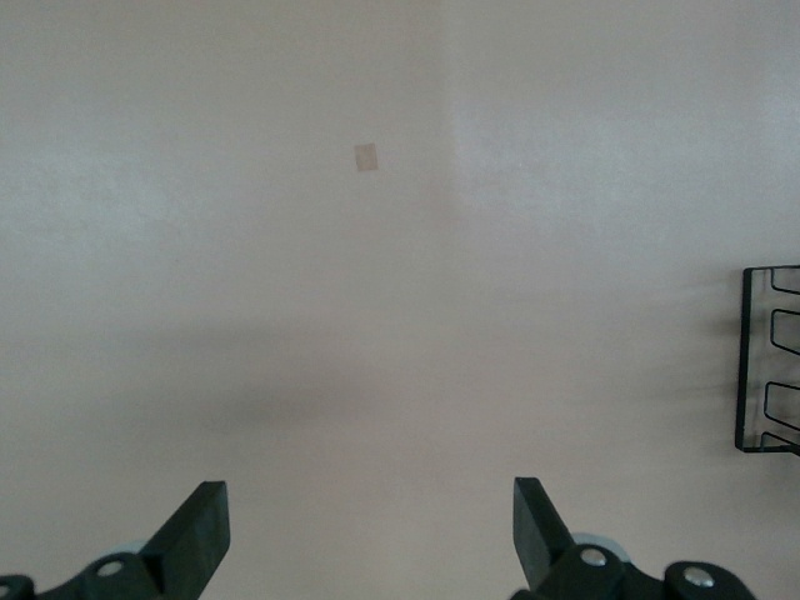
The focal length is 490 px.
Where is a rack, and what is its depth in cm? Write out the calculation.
Location: (768, 403)
Endpoints: (767, 266), (767, 451)
Size in pixels = 451 - 266 = 185 px
Physical size ≈ 22.8 cm
Depth = focal length · physical size / size in pixels = 490 · 22.8 / 185 = 60.4 cm
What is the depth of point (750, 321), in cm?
57.4
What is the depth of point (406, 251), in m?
0.566
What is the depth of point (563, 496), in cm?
60.5
